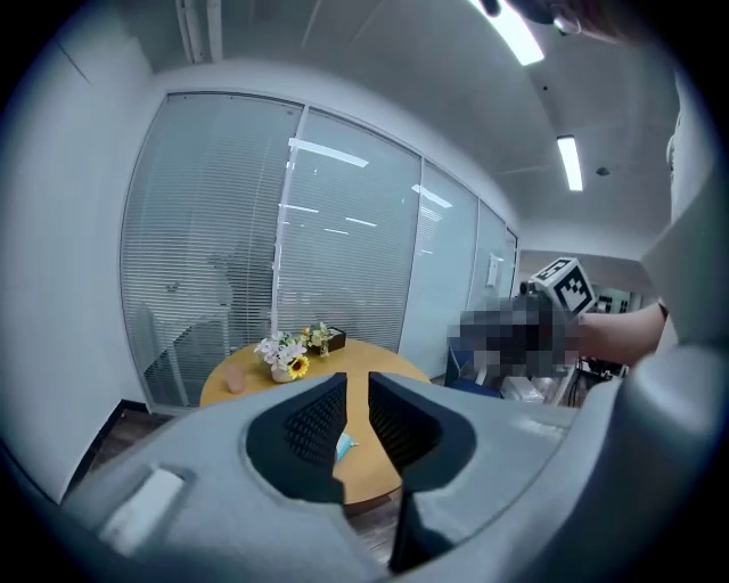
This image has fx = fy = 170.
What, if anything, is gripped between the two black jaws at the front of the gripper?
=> Nothing, the jaws are open
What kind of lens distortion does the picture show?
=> Fisheye, with dark rounded corners
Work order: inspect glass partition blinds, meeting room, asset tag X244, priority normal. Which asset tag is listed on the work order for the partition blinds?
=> X244
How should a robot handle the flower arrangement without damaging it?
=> Grip the base gently, avoiding the petals
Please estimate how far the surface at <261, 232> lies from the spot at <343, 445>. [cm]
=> Looks like 114.2 centimeters.
